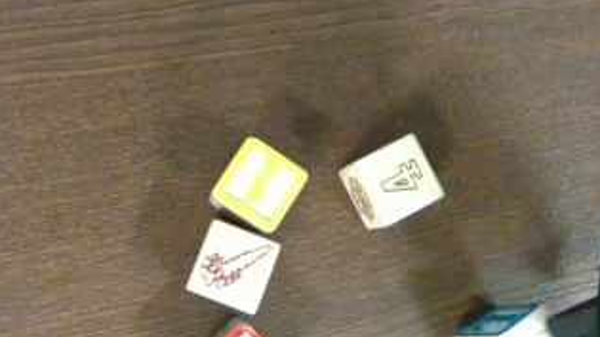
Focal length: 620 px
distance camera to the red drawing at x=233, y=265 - 24.5cm
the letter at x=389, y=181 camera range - 26.3cm
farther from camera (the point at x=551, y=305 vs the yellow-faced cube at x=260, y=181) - the point at x=551, y=305
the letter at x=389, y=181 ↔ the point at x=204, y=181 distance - 8.2cm
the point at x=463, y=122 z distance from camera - 30.6cm
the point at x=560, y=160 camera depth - 31.2cm
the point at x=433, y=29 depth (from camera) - 31.1cm
